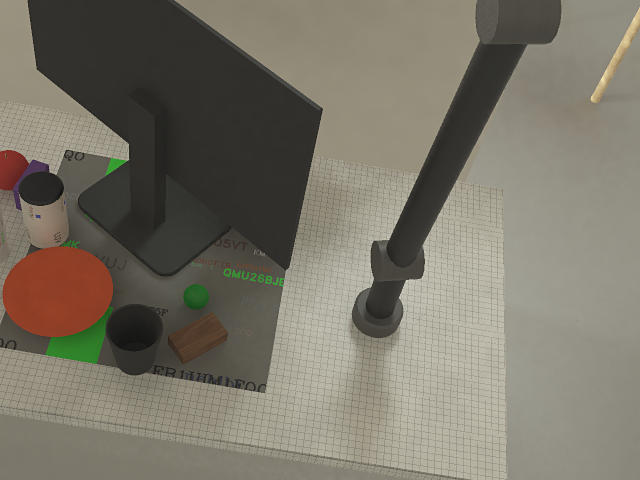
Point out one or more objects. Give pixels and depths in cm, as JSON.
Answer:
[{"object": "cup", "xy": [134, 336], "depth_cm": 139.9}, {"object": "ball", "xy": [196, 296], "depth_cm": 143.3}]

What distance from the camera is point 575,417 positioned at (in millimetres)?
2294

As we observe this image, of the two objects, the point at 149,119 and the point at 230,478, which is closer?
the point at 149,119

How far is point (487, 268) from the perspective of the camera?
1.593 metres

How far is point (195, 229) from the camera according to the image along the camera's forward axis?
5.051ft

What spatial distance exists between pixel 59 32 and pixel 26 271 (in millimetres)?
368

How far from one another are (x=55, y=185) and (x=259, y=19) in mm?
587

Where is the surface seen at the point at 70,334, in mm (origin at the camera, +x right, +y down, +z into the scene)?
(-371, 140, 1390)

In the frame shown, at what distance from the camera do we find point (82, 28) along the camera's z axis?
53.36 inches

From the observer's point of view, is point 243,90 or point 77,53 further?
point 77,53

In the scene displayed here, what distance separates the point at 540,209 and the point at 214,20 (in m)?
1.245

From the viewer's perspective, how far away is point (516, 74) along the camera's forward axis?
2.989 metres

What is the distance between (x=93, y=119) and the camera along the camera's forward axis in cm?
165.8

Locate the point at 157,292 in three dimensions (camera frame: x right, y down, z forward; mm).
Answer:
(-256, 83, 1471)

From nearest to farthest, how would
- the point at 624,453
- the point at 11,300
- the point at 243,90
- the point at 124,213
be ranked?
the point at 243,90 < the point at 11,300 < the point at 124,213 < the point at 624,453

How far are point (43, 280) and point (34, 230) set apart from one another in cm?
7.9

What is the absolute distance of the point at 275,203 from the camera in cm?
128.4

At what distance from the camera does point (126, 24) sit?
1270 millimetres
